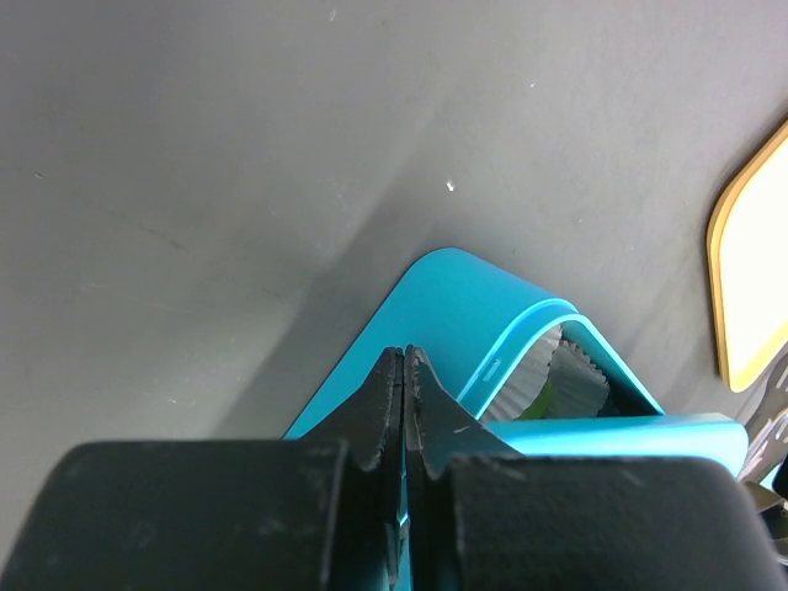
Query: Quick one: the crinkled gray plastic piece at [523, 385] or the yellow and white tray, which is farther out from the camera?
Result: the yellow and white tray
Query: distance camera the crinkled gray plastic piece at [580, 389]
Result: 22.1cm
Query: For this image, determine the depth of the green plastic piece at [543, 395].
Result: 22.8cm
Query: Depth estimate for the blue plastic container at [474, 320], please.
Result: 14.4cm
